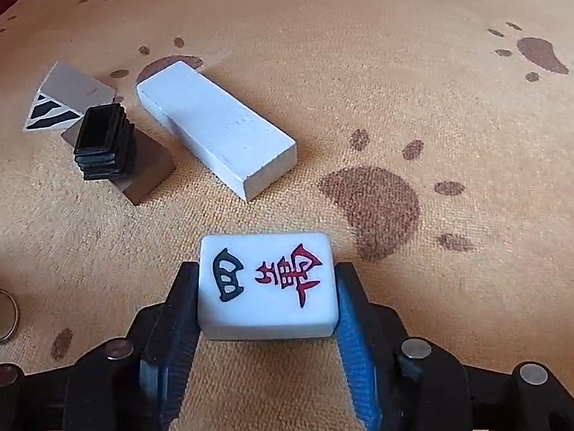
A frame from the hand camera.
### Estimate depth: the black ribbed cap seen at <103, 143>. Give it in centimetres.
It's 14.5 centimetres away.

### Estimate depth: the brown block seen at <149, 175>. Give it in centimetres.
It's 16.7 centimetres away.

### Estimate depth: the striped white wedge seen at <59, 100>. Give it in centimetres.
It's 19.2 centimetres away.

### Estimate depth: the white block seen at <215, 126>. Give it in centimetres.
It's 17.4 centimetres away.

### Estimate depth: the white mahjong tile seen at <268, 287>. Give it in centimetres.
It's 10.8 centimetres away.

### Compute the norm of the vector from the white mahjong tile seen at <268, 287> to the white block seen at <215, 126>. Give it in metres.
Straight line: 0.087 metres.

